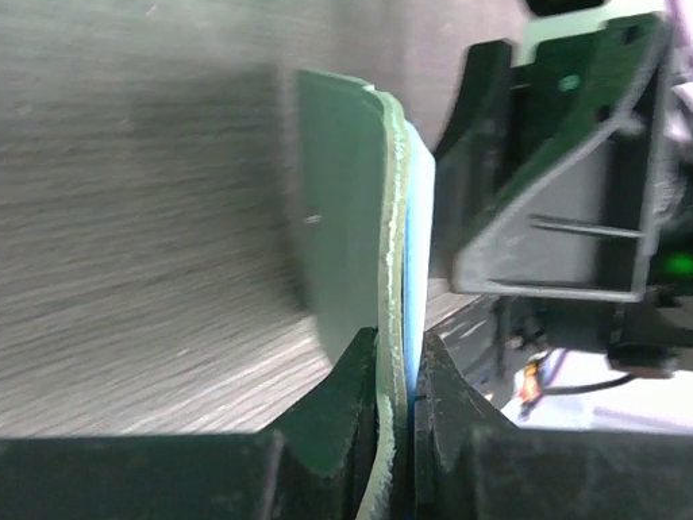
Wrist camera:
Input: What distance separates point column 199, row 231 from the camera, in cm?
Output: Around 20 cm.
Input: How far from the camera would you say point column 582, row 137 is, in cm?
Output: Around 18 cm.
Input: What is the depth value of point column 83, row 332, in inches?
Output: Around 7 in.
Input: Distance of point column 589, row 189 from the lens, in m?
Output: Around 0.20 m.
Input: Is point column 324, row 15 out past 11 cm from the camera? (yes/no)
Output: Yes.
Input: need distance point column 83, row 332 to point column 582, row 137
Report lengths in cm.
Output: Around 16 cm.
